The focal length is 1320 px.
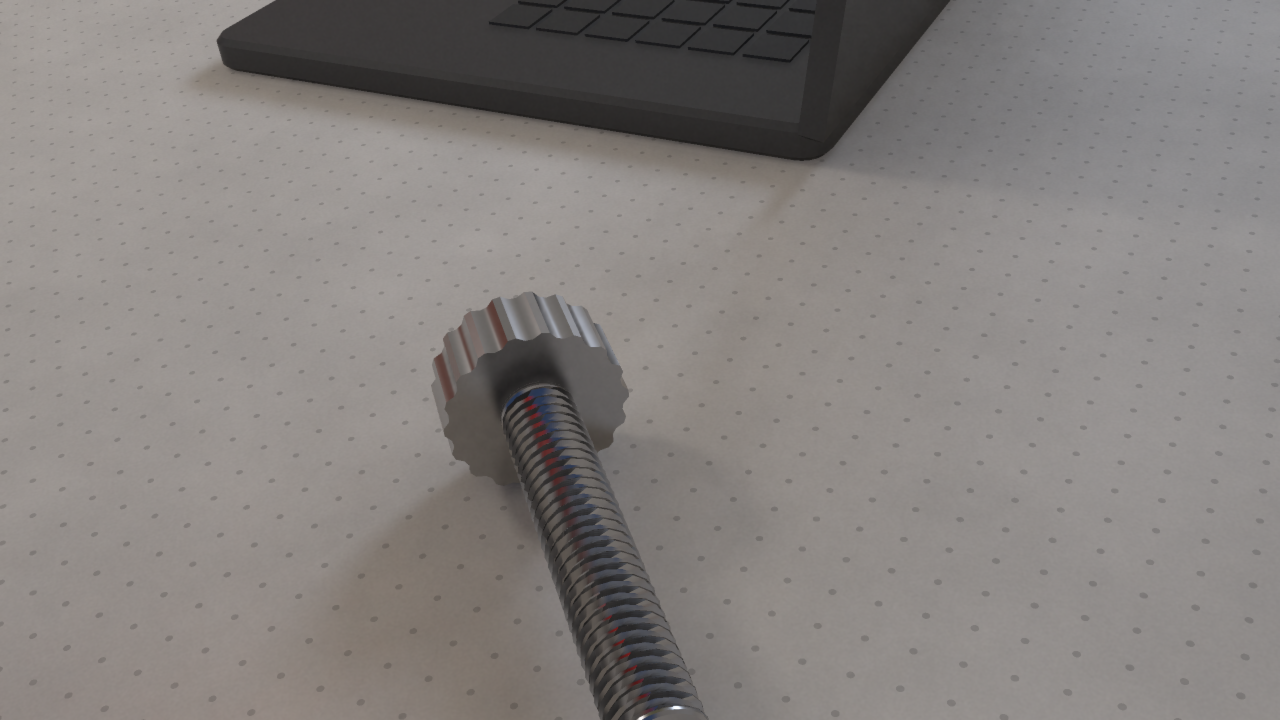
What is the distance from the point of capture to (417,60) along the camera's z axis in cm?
43.3

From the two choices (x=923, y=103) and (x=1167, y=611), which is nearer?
(x=1167, y=611)

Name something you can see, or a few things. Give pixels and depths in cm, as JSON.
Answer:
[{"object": "bolt", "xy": [534, 415], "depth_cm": 25.5}]

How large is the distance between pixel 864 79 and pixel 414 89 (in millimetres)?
147

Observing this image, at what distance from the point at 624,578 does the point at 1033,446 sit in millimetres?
102

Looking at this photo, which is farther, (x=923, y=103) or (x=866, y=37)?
(x=923, y=103)

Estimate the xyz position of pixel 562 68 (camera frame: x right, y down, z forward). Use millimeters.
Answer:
(-25, -92, 417)

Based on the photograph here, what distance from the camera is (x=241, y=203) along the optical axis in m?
0.389

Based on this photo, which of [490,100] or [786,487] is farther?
[490,100]

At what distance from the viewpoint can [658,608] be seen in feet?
0.710

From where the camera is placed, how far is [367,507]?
0.277 meters

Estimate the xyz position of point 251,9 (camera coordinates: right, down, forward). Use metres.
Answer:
(-0.153, -0.138, 0.518)

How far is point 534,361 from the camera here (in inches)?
10.19

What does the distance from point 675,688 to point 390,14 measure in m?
0.332

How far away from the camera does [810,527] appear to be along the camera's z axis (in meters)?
0.260

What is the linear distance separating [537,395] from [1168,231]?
0.176 m

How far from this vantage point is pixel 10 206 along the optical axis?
0.401 meters

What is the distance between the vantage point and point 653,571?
25.4 cm
